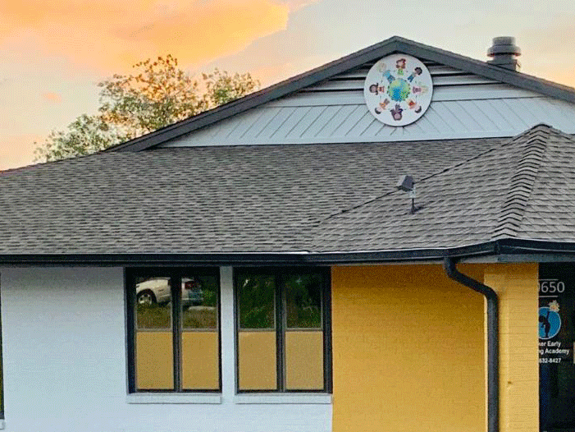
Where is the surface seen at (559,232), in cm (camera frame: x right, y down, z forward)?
(270, 17, 1055)

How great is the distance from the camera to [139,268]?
45.0 feet

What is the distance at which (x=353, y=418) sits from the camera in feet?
42.5

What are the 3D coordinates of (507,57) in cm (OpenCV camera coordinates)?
(356, -257, 1730)

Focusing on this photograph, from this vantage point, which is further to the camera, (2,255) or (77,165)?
(77,165)

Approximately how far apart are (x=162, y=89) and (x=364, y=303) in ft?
106

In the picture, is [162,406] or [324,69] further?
[324,69]

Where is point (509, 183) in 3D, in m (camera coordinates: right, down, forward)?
(2.49, -0.37, 11.94)

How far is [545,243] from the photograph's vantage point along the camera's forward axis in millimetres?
10268

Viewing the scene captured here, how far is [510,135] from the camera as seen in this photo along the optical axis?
1607 cm

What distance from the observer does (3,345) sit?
46.5ft

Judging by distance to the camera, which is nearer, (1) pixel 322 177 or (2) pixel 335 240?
(2) pixel 335 240

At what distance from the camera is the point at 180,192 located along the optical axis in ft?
50.9

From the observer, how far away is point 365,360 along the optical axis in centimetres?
1295

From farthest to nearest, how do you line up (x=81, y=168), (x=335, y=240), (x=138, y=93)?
(x=138, y=93), (x=81, y=168), (x=335, y=240)

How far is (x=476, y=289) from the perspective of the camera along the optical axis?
10.8 meters

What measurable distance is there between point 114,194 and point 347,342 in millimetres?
4588

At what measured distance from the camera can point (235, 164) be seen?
16763 millimetres

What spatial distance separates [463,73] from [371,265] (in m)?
4.84

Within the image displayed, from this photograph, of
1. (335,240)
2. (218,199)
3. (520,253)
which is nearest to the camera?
(520,253)

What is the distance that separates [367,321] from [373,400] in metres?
0.94

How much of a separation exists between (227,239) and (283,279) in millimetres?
844

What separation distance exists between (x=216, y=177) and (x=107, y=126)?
28.9 m
